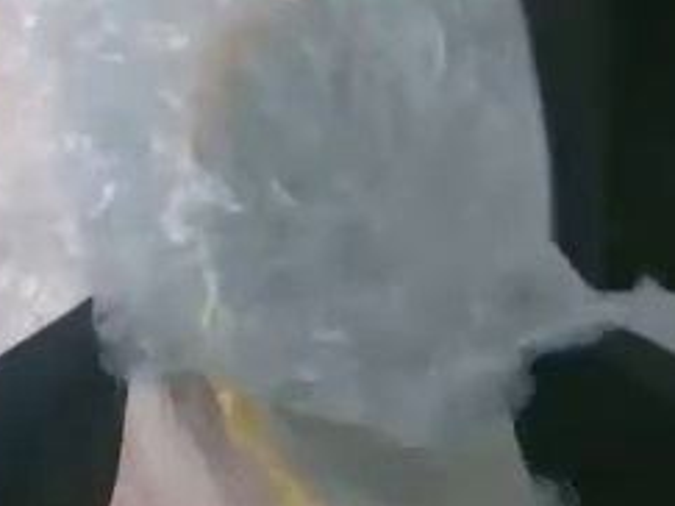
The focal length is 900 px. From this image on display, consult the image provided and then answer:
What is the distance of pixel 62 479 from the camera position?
7.8 cm

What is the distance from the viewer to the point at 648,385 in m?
0.083

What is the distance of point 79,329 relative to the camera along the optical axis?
0.090 metres

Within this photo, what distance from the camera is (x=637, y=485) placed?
83mm

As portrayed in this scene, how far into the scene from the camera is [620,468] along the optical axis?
3.36 inches

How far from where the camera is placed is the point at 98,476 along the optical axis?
9.0cm

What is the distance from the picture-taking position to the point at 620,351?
9.1 cm
